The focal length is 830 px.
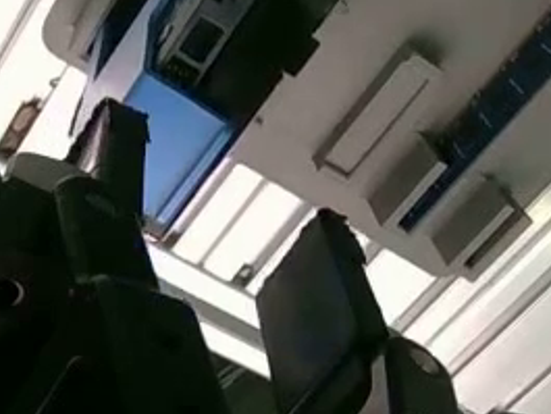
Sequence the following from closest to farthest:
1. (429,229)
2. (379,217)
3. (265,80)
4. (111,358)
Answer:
1. (111,358)
2. (265,80)
3. (379,217)
4. (429,229)

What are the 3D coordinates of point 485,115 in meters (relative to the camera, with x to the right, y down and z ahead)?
(0.078, -0.034, 0.326)

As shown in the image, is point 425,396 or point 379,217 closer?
point 425,396

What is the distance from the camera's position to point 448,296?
396mm

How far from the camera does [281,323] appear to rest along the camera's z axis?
0.496ft

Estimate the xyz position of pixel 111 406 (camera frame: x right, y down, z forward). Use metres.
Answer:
(-0.016, 0.020, 0.080)

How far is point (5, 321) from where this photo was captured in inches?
4.14

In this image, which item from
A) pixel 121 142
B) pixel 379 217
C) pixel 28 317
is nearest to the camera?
pixel 28 317

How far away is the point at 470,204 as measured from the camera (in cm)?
35.3

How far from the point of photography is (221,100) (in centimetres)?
16.5

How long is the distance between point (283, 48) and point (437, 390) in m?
0.072

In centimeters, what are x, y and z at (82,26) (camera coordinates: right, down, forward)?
(-6.9, -6.5, 29.2)

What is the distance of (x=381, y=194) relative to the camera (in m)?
0.343

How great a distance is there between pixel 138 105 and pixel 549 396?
34.3 centimetres

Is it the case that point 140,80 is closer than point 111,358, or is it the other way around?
point 111,358

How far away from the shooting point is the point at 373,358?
129mm

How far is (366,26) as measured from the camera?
1.036ft

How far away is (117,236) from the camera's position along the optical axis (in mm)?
111

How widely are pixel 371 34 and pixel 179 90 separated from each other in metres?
0.172

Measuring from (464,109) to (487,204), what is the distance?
40 mm

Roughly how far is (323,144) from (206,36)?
0.182 m

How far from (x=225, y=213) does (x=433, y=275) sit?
0.321 ft

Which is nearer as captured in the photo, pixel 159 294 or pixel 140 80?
pixel 159 294
